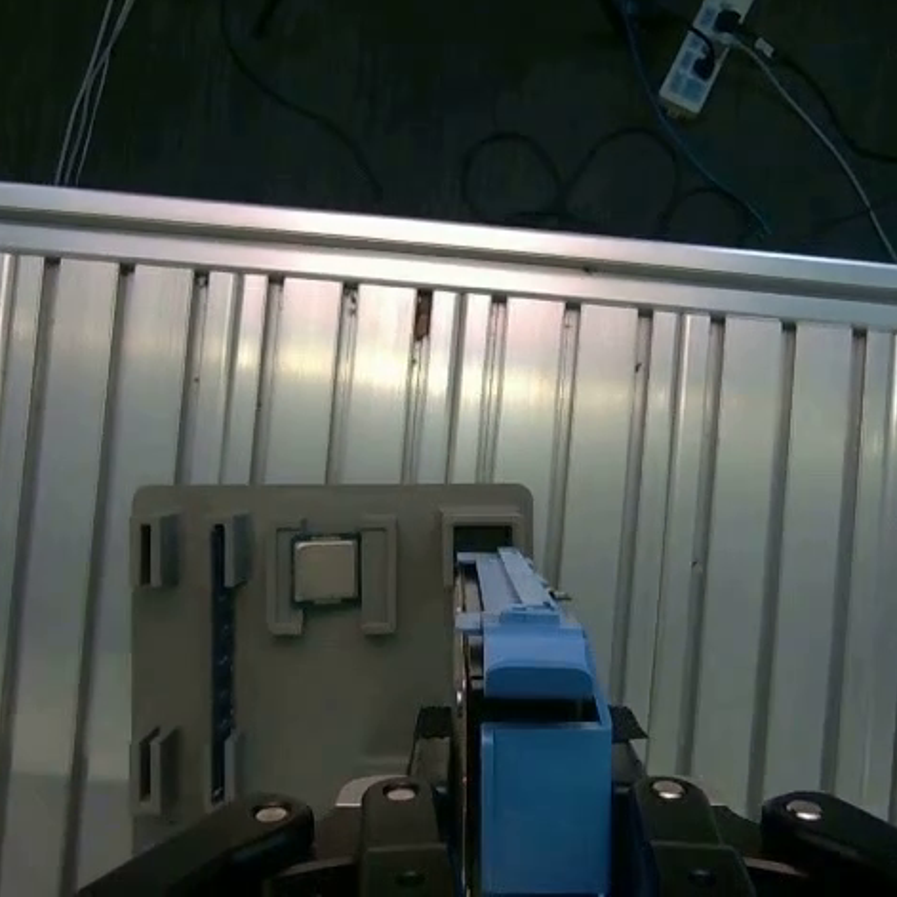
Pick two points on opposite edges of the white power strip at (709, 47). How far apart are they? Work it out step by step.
Actual span ≈ 7.6 cm
Endpoints: (685, 36), (726, 56)
Span in pixels = √((726 - 685)² + (56 - 36)²) = 46 px
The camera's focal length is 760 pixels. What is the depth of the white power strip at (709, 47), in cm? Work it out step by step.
Depth = focal length × actual span / span in pixels = 760 × 7.6 / 46 = 125.6 cm
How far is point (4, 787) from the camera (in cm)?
39.1
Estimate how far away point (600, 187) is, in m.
1.264
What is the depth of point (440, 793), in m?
0.123
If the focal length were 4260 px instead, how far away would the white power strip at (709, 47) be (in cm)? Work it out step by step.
Depth = focal length × actual span / span in pixels = 4260 × 7.6 / 46 = 703.8 cm
